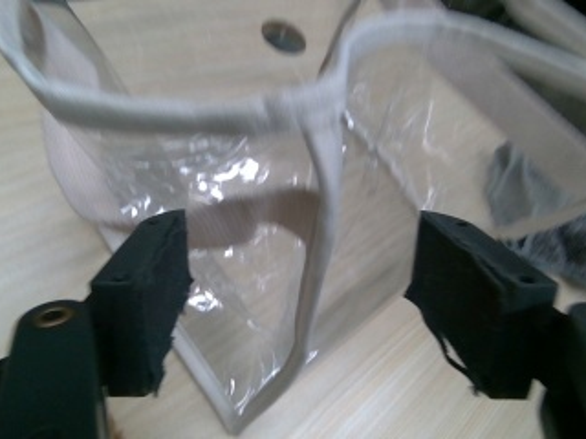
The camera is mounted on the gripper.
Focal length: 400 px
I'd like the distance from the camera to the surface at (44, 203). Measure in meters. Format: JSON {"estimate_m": 0.241}
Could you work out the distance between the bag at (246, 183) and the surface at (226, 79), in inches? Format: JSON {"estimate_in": 4.3}
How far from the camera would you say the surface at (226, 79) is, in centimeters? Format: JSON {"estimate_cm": 34.6}
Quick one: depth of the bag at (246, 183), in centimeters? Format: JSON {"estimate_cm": 30.0}
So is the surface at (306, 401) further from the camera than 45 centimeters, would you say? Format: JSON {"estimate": false}
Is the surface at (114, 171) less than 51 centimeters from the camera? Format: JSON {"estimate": true}
